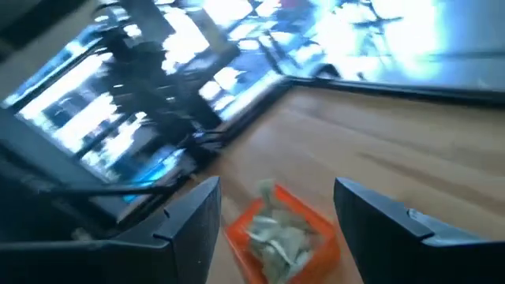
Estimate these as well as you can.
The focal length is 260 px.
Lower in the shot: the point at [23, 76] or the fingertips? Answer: the fingertips
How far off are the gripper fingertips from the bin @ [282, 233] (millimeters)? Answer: 255 mm
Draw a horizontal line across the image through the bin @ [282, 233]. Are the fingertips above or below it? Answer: above
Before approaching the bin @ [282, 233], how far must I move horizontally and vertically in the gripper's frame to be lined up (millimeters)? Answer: right by 23 mm and down by 177 mm
